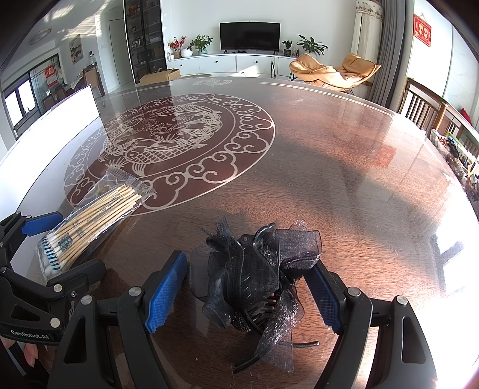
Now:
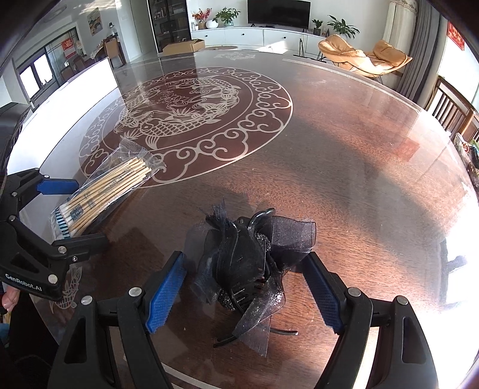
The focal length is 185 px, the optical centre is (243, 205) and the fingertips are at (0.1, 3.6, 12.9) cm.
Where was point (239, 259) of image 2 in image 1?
[248, 277]
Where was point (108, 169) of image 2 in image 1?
[96, 197]
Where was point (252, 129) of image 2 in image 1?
[239, 151]
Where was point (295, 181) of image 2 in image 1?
[289, 196]
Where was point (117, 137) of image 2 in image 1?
[102, 166]
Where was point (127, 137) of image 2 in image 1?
[113, 165]
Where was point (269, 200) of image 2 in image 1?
[266, 217]
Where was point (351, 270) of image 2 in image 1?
[357, 273]
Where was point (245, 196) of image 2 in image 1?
[242, 216]
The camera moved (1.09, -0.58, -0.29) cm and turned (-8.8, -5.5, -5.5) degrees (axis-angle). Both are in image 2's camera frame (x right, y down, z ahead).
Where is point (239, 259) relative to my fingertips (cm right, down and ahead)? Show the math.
In image 1: (248, 277)
Lens distortion: small
With the camera's turn undone = (248, 277) rotated by (8.8, 5.5, 5.5) degrees = (260, 247)
Parallax in x = 260 − 239 = 21 px
Pixels from centre = 260 − 243 = 17 px
Depth = (focal length × move right − pixels from centre × move ahead) / parallax = (185 × 1.09 − 17 × (-0.29)) / 21 = (201.65 − (-4.93)) / 21 = 206.58 / 21 = 9.8 cm
Right of the camera = (x − centre x) × depth / focal length = (239 − 243) × 9.8 / 185 = -0.2 cm
Down from the camera = (y − centre y) × depth / focal length = (259 − 205) × 9.8 / 185 = 2.9 cm
Offset = (right, down, depth) − fingertips = (-0.2, 2.9, 9.8) − (0.1, 3.6, 12.9) = (-0.3, -0.7, -3.1) cm
Would closing now pinch that exact spot? maybe
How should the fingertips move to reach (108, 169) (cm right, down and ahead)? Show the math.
In image 1: (96, 197)
Lens distortion: too large to triangulate
Depth by eye ≈ 15.4 cm
Right of the camera ≈ -14.1 cm
Down from the camera ≈ -3.8 cm
Offset = (right, down, depth) − fingertips = (-14.1, -3.8, 15.4) − (0.1, 3.6, 12.9) = (-14.2, -7.4, 2.5) cm
Would closing now pinch that exact spot? no
